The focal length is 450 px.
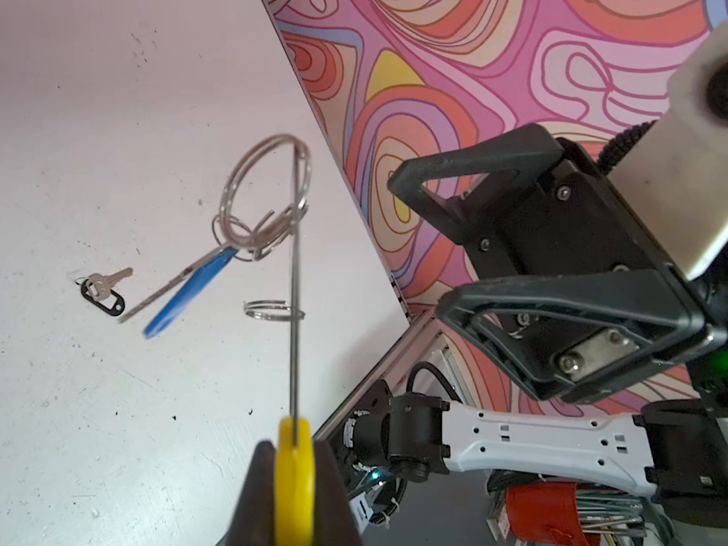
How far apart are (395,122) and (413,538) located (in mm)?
611

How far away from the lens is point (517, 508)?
88.0 centimetres

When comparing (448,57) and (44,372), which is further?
(448,57)

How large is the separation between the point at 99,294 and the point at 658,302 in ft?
1.48

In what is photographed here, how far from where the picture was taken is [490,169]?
0.654 feet

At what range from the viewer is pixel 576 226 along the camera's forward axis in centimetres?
21.0

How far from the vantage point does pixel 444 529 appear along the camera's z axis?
2.511 feet

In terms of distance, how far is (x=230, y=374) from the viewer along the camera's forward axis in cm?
53.0

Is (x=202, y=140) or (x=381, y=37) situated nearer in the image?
(x=202, y=140)

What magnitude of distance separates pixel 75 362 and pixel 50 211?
145 millimetres

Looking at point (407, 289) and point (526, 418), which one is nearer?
point (526, 418)

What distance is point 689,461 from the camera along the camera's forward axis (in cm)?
48.1

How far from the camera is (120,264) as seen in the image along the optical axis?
0.45m

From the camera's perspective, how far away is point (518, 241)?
234 millimetres

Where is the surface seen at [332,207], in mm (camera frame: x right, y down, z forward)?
(-59, -107, 759)

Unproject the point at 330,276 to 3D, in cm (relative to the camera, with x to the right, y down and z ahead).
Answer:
(-5.8, 0.2, 71.4)

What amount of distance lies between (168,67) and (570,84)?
563 millimetres
